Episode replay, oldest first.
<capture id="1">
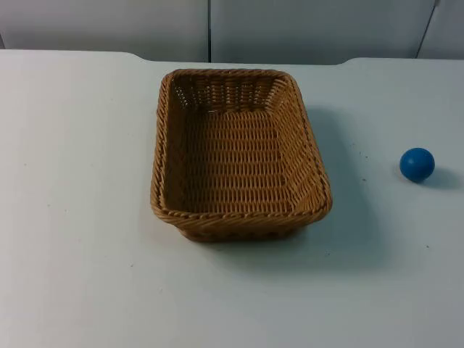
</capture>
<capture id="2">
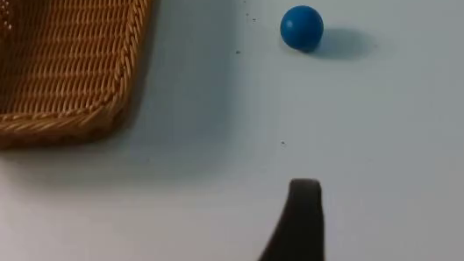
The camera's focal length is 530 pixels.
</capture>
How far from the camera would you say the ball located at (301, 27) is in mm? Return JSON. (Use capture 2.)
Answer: {"value_mm": 508}
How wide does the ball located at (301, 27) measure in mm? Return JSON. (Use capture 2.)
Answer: {"value_mm": 43}
